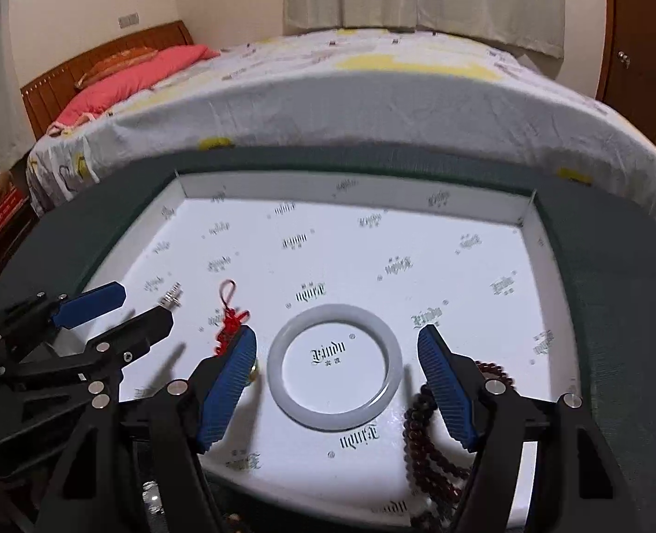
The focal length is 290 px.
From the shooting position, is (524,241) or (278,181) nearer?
(524,241)

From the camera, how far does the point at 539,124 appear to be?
265 mm

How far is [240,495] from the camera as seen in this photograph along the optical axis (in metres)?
0.101

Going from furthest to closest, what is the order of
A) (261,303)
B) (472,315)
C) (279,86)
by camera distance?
(279,86) > (261,303) > (472,315)

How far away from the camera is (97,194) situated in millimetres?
367

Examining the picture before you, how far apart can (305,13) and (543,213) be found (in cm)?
177.5

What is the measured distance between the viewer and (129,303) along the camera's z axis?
0.186 m

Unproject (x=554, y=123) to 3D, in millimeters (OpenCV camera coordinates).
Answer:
(299, -188, 255)

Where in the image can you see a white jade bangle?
(335,411)

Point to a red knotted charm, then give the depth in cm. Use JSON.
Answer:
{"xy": [228, 325], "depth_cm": 15.6}

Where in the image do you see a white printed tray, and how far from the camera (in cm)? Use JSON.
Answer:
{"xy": [189, 186], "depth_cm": 25.9}

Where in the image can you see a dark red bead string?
(424,437)

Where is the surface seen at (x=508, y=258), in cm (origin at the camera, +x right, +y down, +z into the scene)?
(12.7, -0.5, 17.4)

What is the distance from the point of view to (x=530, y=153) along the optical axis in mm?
291

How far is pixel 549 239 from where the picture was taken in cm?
14.5

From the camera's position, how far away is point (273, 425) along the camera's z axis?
0.411 ft

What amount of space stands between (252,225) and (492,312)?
0.188 meters

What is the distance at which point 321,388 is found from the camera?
136 millimetres

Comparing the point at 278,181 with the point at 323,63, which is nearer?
the point at 278,181

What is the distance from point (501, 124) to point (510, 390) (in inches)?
13.87

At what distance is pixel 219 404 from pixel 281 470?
2.53 inches
